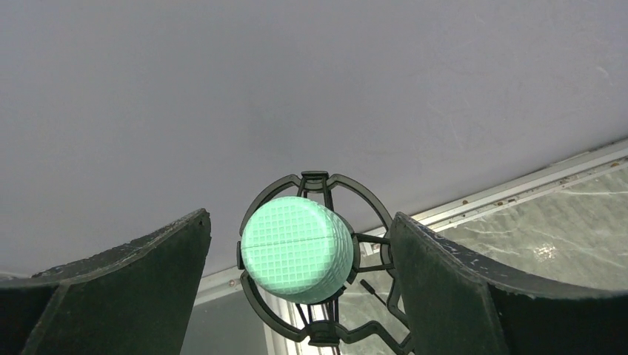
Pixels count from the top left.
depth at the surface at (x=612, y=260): 0.362 m
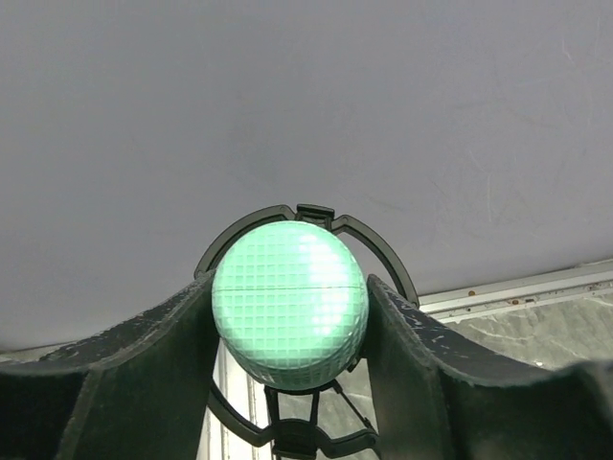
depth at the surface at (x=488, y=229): 0.362 m
